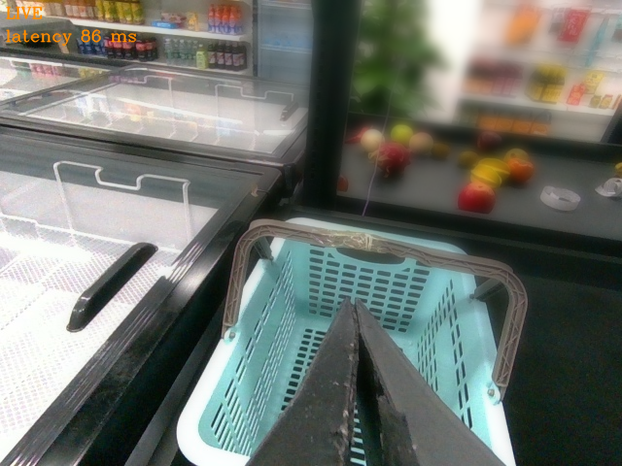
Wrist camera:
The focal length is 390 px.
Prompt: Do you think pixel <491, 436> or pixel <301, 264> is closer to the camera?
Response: Pixel <491, 436>

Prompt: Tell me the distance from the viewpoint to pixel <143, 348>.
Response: 17.3 inches

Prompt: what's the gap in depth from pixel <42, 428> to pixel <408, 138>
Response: 42.8 inches

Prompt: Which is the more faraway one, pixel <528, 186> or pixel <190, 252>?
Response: Pixel <528, 186>

